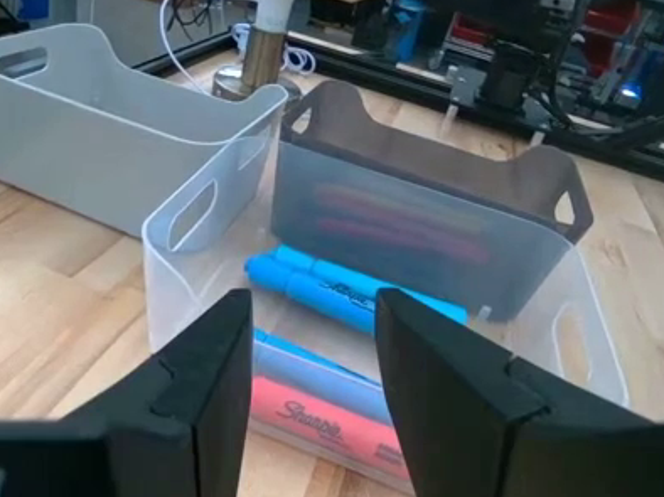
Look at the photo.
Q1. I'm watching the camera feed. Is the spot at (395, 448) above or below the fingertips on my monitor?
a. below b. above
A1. a. below

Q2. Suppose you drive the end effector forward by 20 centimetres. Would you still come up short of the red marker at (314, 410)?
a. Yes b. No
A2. b. No

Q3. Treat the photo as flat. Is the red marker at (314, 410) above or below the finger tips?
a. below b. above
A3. a. below

